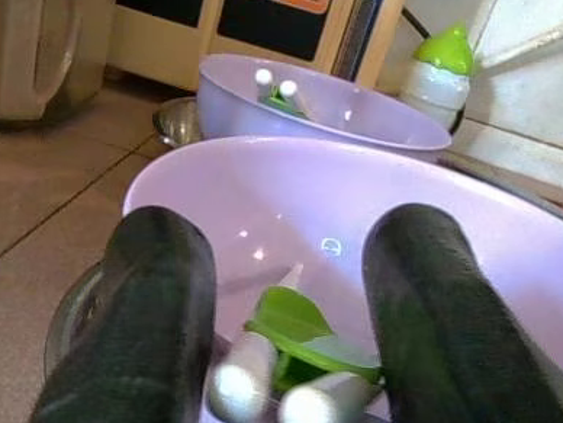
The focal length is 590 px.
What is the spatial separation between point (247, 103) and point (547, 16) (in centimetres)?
38.7

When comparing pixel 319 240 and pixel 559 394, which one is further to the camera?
pixel 319 240

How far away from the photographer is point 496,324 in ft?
0.229

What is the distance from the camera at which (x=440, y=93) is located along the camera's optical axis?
1.501 ft

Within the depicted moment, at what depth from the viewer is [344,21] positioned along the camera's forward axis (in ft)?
1.285

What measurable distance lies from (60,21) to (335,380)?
10.64 inches

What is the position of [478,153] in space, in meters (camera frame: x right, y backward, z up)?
(0.189, -0.578, 0.056)

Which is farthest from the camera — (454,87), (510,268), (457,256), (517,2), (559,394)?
(517,2)

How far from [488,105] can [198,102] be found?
359 millimetres

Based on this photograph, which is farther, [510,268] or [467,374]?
[510,268]

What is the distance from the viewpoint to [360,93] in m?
0.372

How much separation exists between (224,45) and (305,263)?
23.2cm

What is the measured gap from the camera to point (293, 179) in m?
0.226

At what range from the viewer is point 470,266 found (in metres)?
0.087

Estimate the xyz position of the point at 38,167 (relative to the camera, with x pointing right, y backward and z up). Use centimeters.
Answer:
(-12.0, -28.4, 2.2)

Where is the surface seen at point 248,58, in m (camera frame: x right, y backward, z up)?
(-0.020, -0.354, 0.092)

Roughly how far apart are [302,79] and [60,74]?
0.146 metres

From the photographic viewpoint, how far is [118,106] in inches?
15.39

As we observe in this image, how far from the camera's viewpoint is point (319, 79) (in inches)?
14.72

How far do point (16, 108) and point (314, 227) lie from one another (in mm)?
174

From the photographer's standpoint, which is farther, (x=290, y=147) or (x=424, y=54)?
(x=424, y=54)

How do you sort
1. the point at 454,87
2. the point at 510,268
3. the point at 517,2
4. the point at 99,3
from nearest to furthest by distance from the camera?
the point at 510,268, the point at 99,3, the point at 454,87, the point at 517,2

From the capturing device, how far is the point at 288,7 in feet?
1.279
